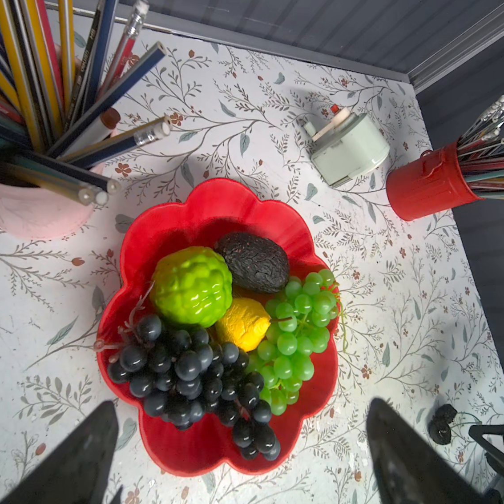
1. Where is the pink pencil cup seen at (22, 205) left-right relative to the gripper fingers, and how far?
(A) 5 inches right (B) 5 inches left
B
2. Say whether the red petalled fruit bowl seen at (205, 210) is left of the gripper.
(A) No (B) Yes
B
3. Robot, how far forward along the approach axis is the small yellow fruit seen at (240, 322) from your fingertips?
(A) 2 inches (B) 6 inches (C) 3 inches
B
4. For the pink pencil cup seen at (22, 205), give the up-or-down offset from the gripper's boresight in the wrist image.
(A) 1 inch up (B) 1 inch down
A
5. What is the fingertip distance to the ridged bright green ball seen at (193, 284)?
(A) 6 inches (B) 13 inches (C) 18 inches (D) 9 inches
A
6. I want to know how far the red petalled fruit bowl seen at (205, 210) is from the camera.
(A) 7 inches (B) 12 inches
B
